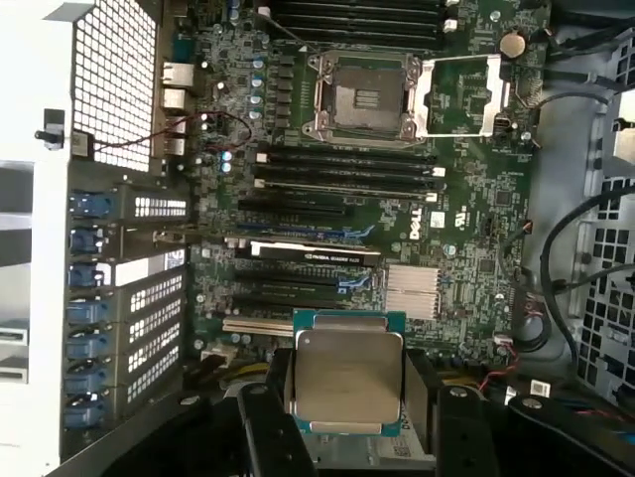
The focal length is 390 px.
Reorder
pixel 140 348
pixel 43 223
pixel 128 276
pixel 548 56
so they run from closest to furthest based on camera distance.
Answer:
pixel 43 223 < pixel 128 276 < pixel 140 348 < pixel 548 56

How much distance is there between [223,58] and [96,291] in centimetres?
21.4

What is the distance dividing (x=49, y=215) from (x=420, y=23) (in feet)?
0.98

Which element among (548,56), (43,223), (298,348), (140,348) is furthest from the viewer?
(548,56)

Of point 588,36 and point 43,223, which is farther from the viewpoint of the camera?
point 588,36

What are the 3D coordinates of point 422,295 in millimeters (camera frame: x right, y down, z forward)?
(88, 44, 331)

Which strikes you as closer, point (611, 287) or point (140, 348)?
point (140, 348)

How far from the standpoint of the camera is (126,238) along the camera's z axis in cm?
23.7

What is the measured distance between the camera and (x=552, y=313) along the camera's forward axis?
315 mm

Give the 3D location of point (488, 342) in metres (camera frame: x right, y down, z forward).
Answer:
(0.148, 0.086, 0.338)

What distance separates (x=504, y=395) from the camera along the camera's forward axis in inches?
11.75

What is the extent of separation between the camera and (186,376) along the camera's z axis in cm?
29.7

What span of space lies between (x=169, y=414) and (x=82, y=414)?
6.69 inches

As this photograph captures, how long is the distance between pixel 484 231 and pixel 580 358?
0.14m

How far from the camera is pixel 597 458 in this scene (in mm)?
83

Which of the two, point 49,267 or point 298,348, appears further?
point 49,267

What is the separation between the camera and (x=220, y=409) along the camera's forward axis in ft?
0.35

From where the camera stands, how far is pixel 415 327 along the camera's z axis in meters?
0.34

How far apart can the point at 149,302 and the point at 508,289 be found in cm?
28.8

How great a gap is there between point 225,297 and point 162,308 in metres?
0.06

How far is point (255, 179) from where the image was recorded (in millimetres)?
313

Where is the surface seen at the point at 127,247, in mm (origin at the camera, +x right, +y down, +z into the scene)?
(-117, 3, 239)

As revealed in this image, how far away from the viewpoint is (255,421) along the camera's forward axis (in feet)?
0.31
